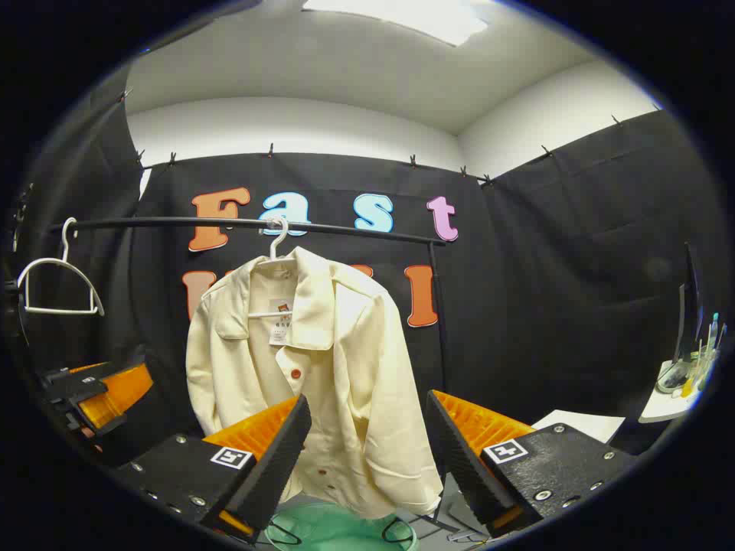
**Question:** Find out if the surface at x=316, y=165 is farther than 600 millimeters from the camera
(yes/no)
**Answer:** Yes.

**Question:** From the camera, how far is the surface at x=496, y=178? (Unit: mm) No need to be exact.
**Answer:** 1392 millimeters.

**Question:** Distance of the surface at x=542, y=279 from the lens? (Unit: mm) No need to be exact.
**Answer:** 1081 millimeters.

**Question:** please estimate depth for the surface at x=480, y=265
(Unit: mm) No need to be exact.
**Answer:** 1253 millimeters.

**Question:** Estimate the distance that separates the surface at x=316, y=165 and the surface at x=306, y=245. (Unit: mm) No need to be exact.
**Answer:** 525 millimeters.

**Question:** Depth to the surface at x=421, y=443, please. (Unit: mm) No need to be exact.
**Answer:** 269 millimeters.

**Question:** am i right that the surface at x=212, y=129 is further from camera than the surface at x=306, y=245
(yes/no)
**Answer:** Yes.

